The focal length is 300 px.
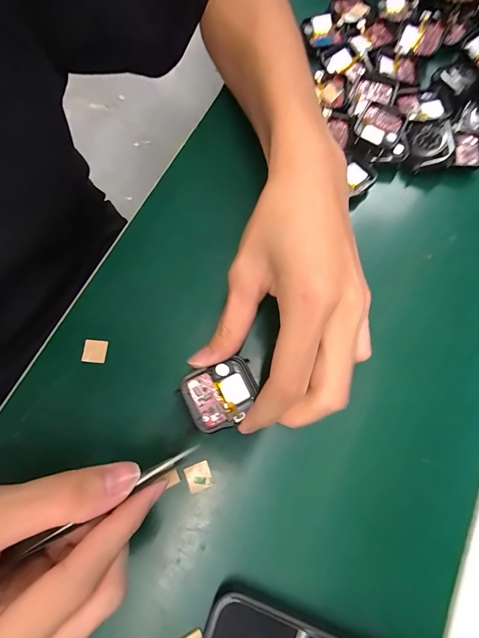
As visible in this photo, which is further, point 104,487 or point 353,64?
point 353,64

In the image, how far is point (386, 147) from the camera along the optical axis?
23.4 cm

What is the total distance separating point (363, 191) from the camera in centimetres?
23.6

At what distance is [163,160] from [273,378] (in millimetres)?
1485

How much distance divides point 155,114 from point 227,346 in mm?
1467

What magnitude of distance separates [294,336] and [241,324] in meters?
0.042

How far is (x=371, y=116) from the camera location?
242mm

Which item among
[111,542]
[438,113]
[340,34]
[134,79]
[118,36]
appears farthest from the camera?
[134,79]

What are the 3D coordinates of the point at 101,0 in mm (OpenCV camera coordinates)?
(-94, -216, 203)

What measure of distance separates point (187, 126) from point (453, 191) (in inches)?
54.60

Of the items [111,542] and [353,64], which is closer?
[111,542]

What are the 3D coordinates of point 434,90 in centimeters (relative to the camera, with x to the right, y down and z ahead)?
(16.8, -19.7, 25.8)

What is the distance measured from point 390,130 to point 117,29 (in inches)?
8.76

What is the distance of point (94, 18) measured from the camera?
213 mm

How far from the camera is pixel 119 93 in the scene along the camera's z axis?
3.957 ft

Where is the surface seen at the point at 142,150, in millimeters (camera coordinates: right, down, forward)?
(-437, -760, 1343)

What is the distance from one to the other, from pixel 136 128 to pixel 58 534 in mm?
1522

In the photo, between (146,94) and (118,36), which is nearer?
(118,36)

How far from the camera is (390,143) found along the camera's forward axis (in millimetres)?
235

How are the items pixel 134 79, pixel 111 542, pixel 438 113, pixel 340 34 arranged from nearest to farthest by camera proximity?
pixel 111 542, pixel 438 113, pixel 340 34, pixel 134 79

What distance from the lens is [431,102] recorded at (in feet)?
0.845

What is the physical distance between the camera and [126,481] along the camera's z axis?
146 millimetres

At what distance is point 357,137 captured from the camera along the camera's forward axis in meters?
0.234
